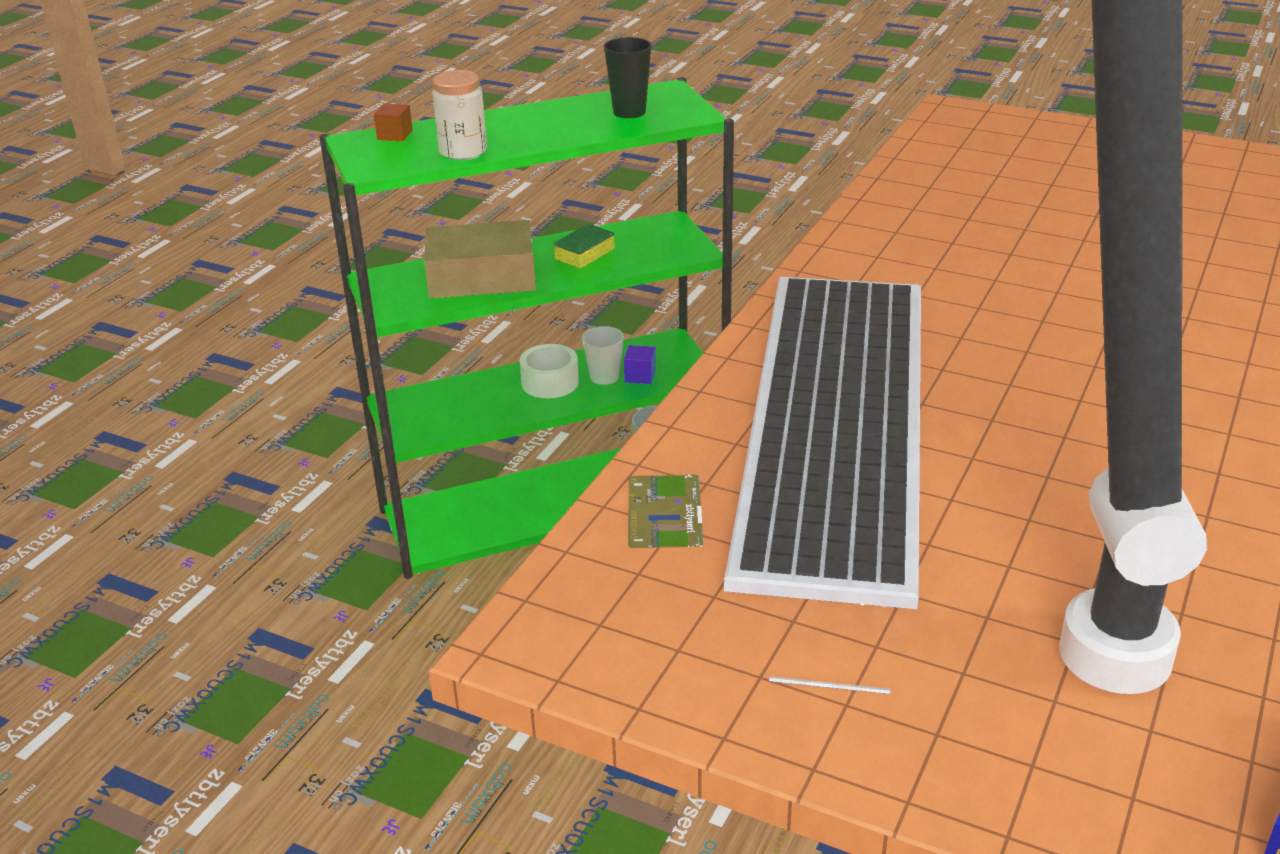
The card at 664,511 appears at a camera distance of 1.036 m.
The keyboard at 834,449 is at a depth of 1.073 m.
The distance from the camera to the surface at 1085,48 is 4.416 m.
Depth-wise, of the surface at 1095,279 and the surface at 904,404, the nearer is the surface at 904,404.
